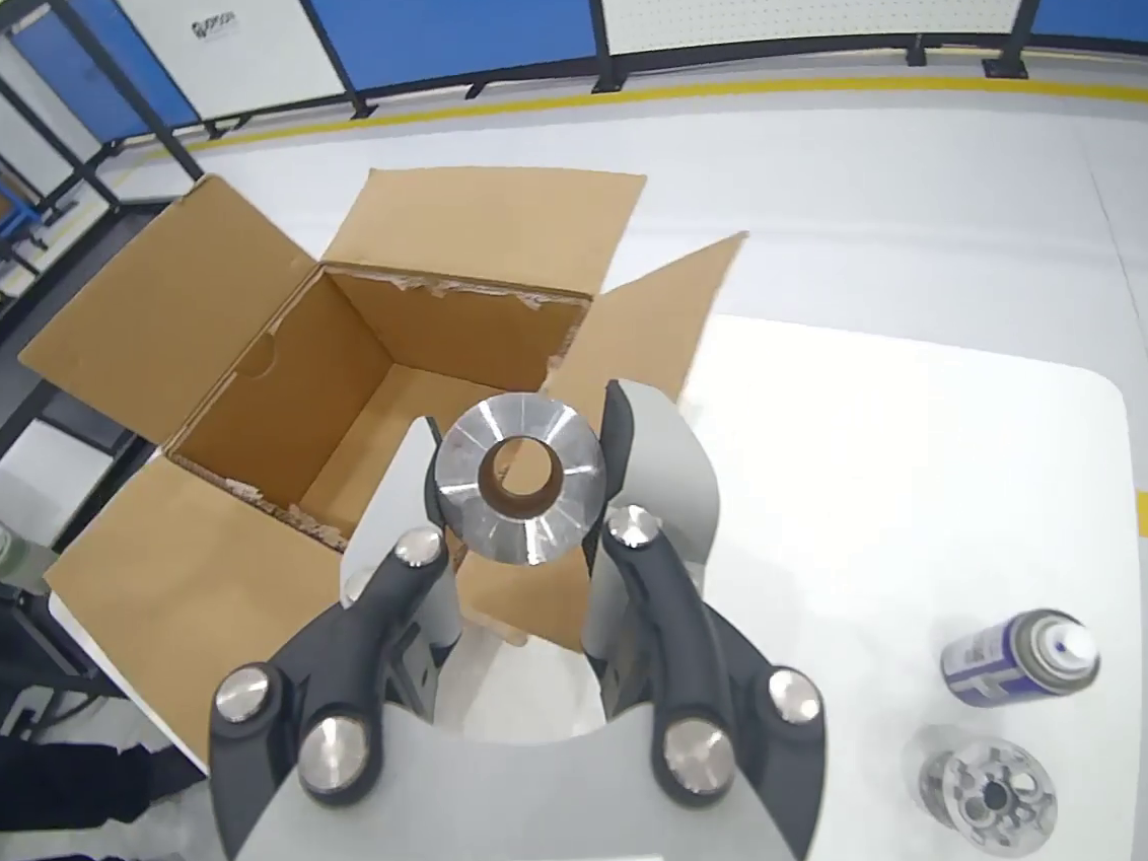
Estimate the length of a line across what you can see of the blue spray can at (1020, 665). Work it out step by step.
True size ≈ 4.5 cm
Edges: (1013, 617), (1026, 701)
Size in pixels = √((1026 - 1013)² + (701 - 617)²) = 85 px
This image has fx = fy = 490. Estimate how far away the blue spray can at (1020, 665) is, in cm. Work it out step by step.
Depth = focal length · true size / size in pixels = 490 · 4.5 / 85 = 25.9 cm
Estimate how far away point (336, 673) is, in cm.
6.8
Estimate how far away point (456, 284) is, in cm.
42.1
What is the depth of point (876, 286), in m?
1.264
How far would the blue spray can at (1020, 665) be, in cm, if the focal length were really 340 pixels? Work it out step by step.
Depth = focal length · true size / size in pixels = 340 · 4.5 / 85 = 18.0 cm
